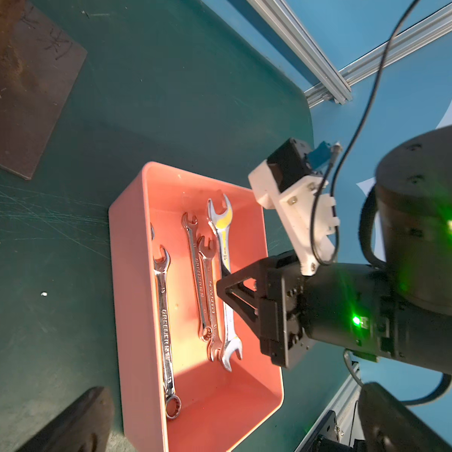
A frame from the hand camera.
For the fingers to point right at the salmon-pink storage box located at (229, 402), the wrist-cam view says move down.
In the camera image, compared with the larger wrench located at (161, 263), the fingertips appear lower.
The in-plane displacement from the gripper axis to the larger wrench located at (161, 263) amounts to 3.3 inches to the left and 2.5 inches down.
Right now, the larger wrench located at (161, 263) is 7.9 inches from the gripper tips.
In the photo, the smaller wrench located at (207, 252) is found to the left of the gripper.
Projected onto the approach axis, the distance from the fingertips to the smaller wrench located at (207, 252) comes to 8.8 inches.
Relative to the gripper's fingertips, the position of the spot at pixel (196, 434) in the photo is lower.
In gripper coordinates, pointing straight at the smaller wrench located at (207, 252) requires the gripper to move down.
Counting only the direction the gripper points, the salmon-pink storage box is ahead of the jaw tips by 4.5 inches.
